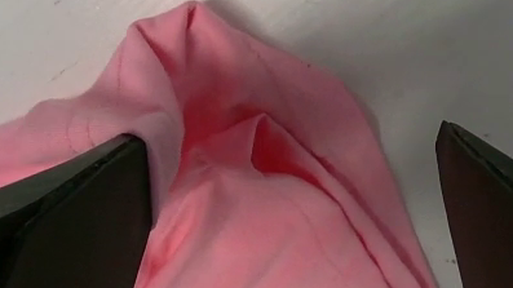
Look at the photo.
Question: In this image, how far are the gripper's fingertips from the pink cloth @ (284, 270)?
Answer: 9.2cm.

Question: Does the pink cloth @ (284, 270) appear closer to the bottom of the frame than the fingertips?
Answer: Yes.

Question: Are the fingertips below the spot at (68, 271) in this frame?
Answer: No.

